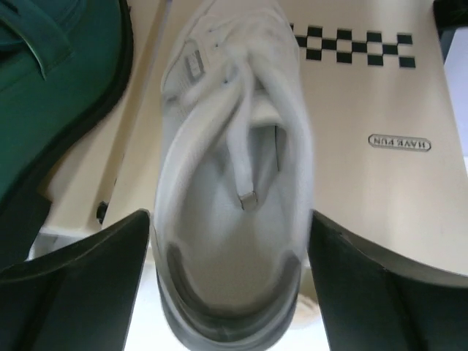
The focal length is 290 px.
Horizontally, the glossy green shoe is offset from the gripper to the left.
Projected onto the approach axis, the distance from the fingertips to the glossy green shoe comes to 0.079m.
